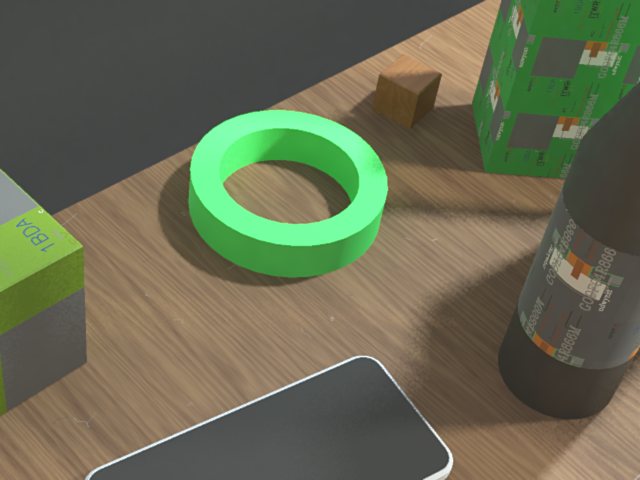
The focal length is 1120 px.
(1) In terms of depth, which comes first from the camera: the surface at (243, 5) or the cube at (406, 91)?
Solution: The cube at (406, 91).
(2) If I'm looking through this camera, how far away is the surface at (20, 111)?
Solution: 169.5cm.
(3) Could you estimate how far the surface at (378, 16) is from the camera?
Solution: 199.4cm.
